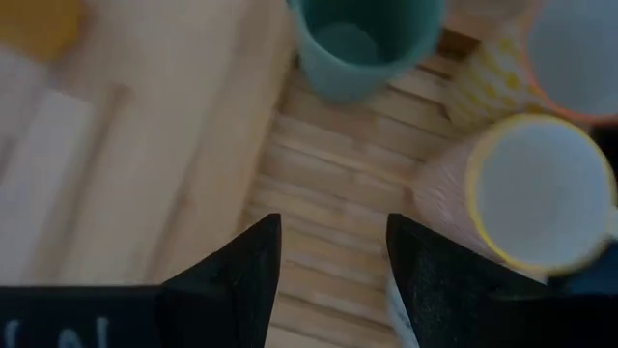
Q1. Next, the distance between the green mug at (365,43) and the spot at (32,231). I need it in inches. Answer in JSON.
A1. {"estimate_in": 12.7}

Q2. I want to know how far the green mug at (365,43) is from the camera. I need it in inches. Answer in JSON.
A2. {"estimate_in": 10.7}

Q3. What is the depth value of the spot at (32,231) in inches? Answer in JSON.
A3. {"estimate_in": 10.1}

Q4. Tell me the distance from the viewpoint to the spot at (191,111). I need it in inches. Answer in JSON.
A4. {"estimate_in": 10.6}

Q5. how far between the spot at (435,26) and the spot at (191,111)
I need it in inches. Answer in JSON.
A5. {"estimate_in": 7.8}

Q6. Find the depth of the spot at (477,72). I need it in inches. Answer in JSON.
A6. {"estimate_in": 8.5}

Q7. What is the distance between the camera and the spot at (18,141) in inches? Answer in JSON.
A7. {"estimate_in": 10.2}

